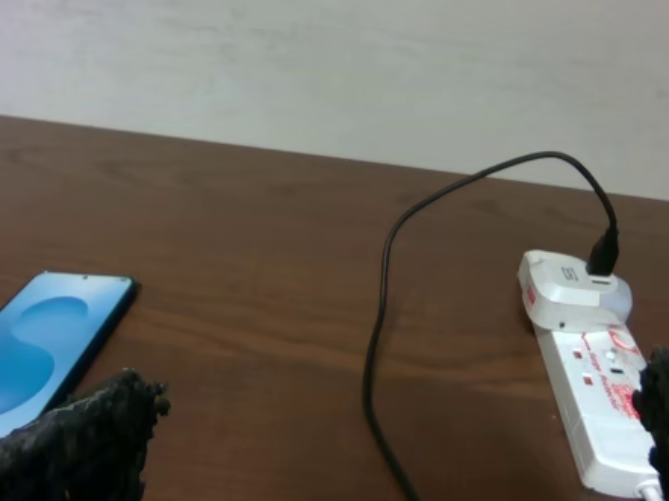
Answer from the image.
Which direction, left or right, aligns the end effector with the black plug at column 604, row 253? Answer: Right
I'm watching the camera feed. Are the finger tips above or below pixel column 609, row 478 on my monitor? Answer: Above
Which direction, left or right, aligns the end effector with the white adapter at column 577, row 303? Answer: Right
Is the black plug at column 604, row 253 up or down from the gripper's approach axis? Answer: Down
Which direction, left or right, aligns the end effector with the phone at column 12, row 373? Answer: Left
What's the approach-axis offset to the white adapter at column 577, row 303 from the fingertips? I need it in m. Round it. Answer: 0.21m
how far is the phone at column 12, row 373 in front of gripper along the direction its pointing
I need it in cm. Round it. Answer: 15cm
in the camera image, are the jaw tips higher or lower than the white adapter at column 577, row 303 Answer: Lower
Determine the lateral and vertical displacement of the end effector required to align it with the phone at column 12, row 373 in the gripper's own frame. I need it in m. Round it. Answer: Left by 0.22m, down by 0.13m
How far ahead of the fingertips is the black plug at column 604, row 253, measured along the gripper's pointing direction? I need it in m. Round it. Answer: 0.23m
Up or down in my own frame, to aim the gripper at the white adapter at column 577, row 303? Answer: Down
